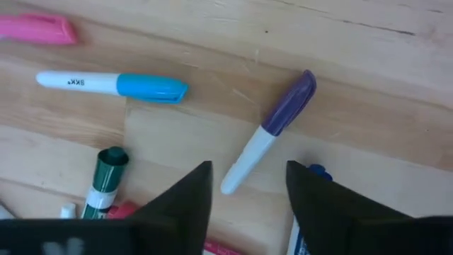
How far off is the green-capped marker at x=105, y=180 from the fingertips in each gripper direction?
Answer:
3.4 inches left; 0.9 inches down; 1.0 inches forward
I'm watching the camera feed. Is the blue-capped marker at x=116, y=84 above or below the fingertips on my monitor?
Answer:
Above
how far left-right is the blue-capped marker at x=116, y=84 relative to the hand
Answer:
2.8 inches left
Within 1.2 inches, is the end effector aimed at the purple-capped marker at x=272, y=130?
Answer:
Yes
